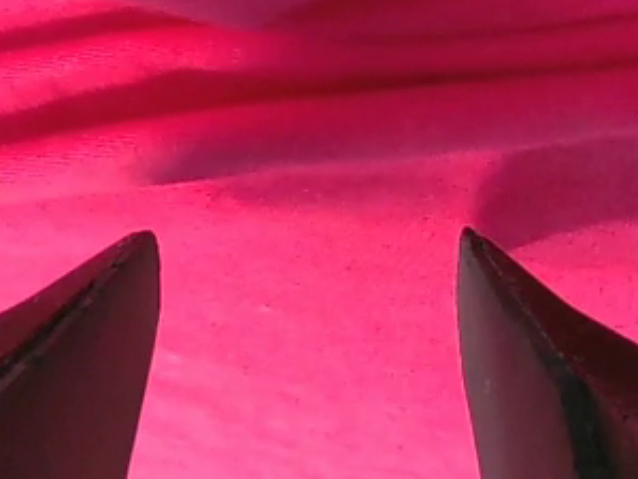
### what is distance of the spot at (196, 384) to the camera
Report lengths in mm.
about 204 millimetres

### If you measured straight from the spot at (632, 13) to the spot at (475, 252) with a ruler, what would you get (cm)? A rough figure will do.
about 4 centimetres

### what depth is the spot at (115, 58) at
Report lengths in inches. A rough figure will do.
about 5 inches

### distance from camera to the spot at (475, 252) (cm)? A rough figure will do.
about 13 centimetres

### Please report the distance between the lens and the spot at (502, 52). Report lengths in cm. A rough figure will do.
about 11 centimetres

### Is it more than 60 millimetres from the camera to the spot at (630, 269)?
yes

